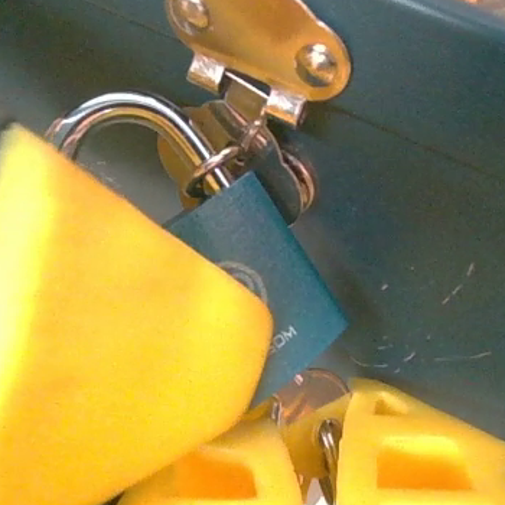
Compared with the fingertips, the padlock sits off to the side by 0.7 cm to the left.
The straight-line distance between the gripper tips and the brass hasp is 6.1 cm.
